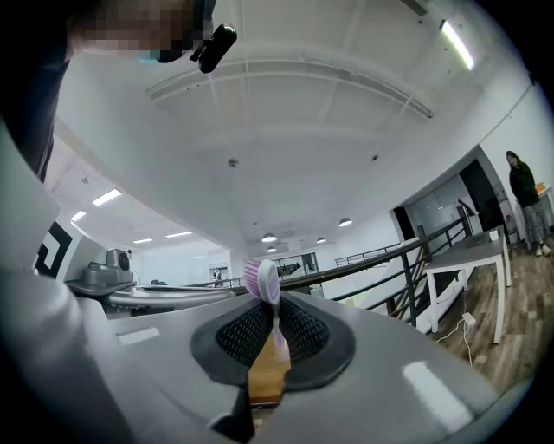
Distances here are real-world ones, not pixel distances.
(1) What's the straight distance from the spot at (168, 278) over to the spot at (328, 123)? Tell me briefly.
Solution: That's roughly 7.32 metres.
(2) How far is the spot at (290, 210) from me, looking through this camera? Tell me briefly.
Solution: Looks like 5.27 metres.
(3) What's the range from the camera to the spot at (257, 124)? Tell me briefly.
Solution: The camera is 2.03 metres from the spot at (257, 124).
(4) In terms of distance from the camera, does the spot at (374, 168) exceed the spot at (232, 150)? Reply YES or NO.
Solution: YES
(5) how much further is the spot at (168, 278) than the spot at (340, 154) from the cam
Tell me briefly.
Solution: My estimate is 1.27 metres.
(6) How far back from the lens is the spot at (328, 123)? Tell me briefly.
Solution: About 2.17 metres from the camera.
